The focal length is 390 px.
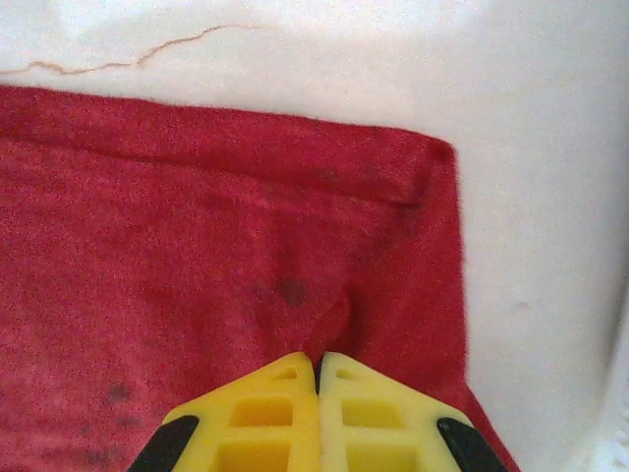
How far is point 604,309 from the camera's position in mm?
142

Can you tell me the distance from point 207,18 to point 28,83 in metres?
0.049

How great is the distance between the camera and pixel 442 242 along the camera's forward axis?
0.394 feet

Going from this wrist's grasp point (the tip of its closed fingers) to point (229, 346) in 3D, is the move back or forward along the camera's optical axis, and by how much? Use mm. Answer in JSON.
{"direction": "forward", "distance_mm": 28}

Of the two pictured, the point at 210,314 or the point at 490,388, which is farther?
the point at 490,388

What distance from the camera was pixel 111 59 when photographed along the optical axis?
0.100 meters

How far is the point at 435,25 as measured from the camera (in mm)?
109

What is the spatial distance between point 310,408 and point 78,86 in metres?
0.098

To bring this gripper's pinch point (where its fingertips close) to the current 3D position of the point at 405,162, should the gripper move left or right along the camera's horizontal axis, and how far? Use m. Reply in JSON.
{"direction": "right", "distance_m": 0.026}

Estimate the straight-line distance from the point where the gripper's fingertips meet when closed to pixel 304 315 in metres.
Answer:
0.030

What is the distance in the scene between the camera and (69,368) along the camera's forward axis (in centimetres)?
11.9

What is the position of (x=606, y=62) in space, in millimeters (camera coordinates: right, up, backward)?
(91, 54, -119)

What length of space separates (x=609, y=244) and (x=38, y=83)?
0.606ft

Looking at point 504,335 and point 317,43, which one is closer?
point 317,43

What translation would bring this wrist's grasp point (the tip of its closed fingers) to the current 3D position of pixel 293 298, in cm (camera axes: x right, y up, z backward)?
(-0.7, 1.4, -2.8)

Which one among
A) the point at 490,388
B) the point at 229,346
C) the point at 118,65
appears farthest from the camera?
the point at 490,388

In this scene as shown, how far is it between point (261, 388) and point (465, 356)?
8.6 centimetres

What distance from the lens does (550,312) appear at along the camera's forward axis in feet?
0.457

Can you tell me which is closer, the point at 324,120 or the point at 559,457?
the point at 324,120

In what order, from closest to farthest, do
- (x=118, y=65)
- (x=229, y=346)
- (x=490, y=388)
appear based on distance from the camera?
1. (x=118, y=65)
2. (x=229, y=346)
3. (x=490, y=388)

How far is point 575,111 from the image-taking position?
0.121 m

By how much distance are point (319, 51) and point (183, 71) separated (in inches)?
1.47

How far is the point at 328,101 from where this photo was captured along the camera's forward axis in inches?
4.33

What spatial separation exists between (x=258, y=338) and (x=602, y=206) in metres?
0.125

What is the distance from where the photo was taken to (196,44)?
0.333 ft

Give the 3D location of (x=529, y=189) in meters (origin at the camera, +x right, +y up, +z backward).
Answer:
(0.071, 0.015, -0.126)

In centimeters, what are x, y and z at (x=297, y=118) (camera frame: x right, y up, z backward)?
(-0.4, 3.3, -11.0)
